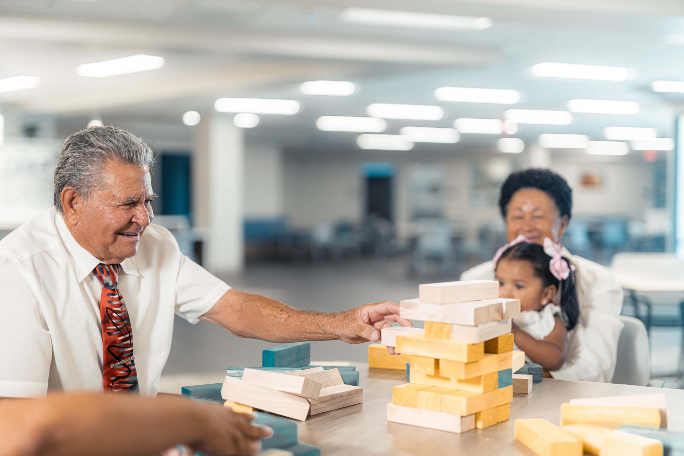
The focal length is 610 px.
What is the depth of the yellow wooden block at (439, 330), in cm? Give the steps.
Endpoints: (424, 329), (450, 331)
Actual span ≈ 5.1 cm
Span in the image = √((450 − 424)² + (331 − 329)²) = 26 px
Depth = focal length × actual span ÷ span in the image = 610 × 5.1 ÷ 26 = 119.7 cm
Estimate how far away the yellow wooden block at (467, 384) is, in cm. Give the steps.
Endpoints: (409, 378), (497, 383)
Actual span ≈ 17.6 cm
Span in the image = √((497 − 409)² + (383 − 378)²) = 88 px
Depth = focal length × actual span ÷ span in the image = 610 × 17.6 ÷ 88 = 122.0 cm
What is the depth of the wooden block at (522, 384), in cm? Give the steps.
Endpoints: (512, 383), (532, 383)
Actual span ≈ 5.0 cm
Span in the image = 532 − 512 = 20 px
Depth = focal length × actual span ÷ span in the image = 610 × 5.0 ÷ 20 = 152.5 cm
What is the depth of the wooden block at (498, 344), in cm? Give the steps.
Endpoints: (484, 348), (514, 341)
Actual span ≈ 6.3 cm
Span in the image = √((514 − 484)² + (348 − 341)²) = 31 px
Depth = focal length × actual span ÷ span in the image = 610 × 6.3 ÷ 31 = 124.0 cm
